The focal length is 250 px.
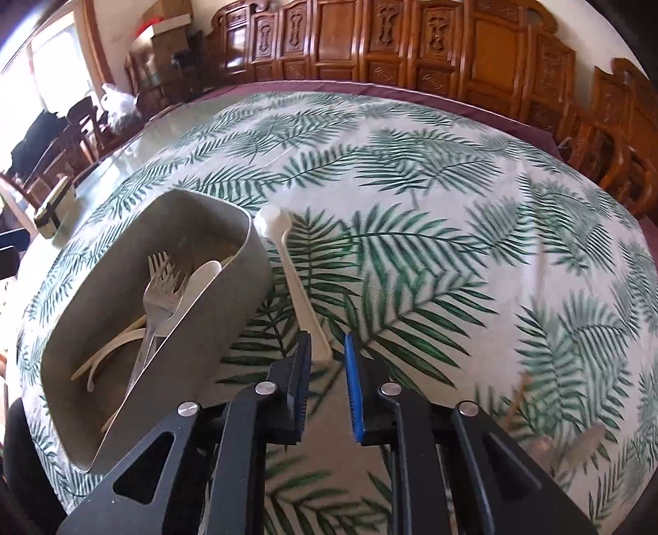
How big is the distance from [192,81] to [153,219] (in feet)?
5.727

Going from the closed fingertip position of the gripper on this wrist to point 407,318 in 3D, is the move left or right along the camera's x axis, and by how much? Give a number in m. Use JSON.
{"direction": "right", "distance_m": 0.050}

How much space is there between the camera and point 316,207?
0.222m

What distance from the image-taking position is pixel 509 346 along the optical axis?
135 mm

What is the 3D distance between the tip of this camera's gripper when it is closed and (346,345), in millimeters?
18

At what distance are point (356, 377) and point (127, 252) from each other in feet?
0.653

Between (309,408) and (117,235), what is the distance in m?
0.314

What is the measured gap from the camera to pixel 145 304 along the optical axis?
140 millimetres

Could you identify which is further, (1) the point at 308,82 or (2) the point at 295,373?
(1) the point at 308,82

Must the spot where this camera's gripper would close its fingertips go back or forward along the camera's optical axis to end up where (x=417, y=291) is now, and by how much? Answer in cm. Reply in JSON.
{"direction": "forward", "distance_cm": 3.6}

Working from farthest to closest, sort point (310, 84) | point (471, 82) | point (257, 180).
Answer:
1. point (310, 84)
2. point (471, 82)
3. point (257, 180)

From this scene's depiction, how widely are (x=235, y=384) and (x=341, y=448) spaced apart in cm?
7.4

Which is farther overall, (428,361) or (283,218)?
(283,218)

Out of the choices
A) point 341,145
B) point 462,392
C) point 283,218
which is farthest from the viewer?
point 341,145

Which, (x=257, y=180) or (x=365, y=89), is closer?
(x=257, y=180)

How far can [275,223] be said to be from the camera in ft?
0.671

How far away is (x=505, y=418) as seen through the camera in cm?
11.0

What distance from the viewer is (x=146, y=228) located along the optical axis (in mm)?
170

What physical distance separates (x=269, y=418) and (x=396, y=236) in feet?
0.540

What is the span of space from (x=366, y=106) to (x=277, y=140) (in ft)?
0.610

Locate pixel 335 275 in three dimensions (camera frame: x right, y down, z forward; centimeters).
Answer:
(0.6, -0.2, 17.9)

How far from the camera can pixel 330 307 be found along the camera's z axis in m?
0.165

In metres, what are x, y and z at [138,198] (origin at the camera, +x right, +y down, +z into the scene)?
(-0.281, -0.118, 0.286)

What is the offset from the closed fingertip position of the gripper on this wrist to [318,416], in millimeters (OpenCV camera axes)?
(-6, 41, -2)

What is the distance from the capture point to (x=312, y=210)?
219 mm

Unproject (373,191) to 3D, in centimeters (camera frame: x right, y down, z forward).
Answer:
(4.3, -8.1, 22.8)

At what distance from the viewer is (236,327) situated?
6.01 inches
